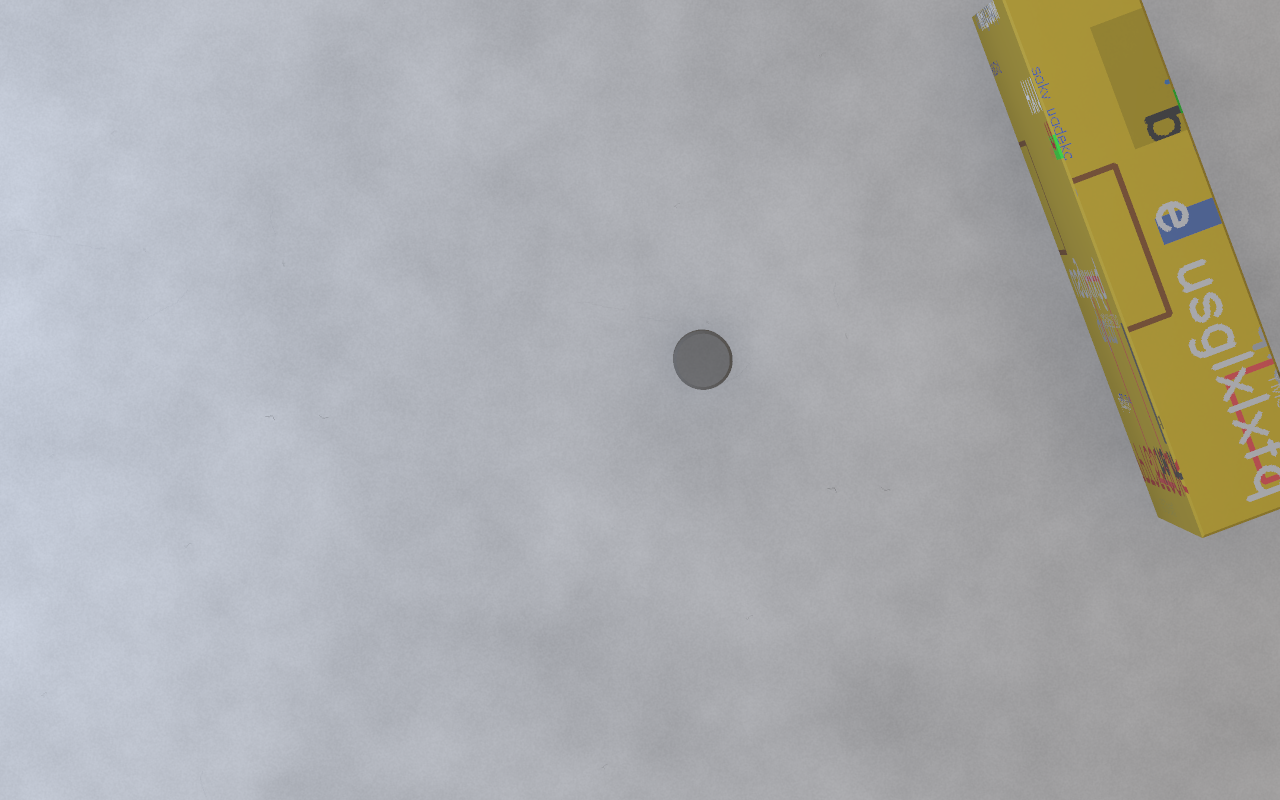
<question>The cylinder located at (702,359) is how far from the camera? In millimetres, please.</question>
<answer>1177</answer>
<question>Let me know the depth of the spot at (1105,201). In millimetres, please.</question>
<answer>1103</answer>
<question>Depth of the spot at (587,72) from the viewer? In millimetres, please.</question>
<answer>1200</answer>
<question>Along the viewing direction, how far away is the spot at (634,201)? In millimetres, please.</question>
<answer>1201</answer>
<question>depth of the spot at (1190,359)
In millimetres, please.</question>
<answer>1105</answer>
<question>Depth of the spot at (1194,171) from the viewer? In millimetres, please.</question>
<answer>1103</answer>
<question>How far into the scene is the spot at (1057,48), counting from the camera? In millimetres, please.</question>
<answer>1102</answer>
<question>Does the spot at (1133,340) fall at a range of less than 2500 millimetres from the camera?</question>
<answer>Yes</answer>
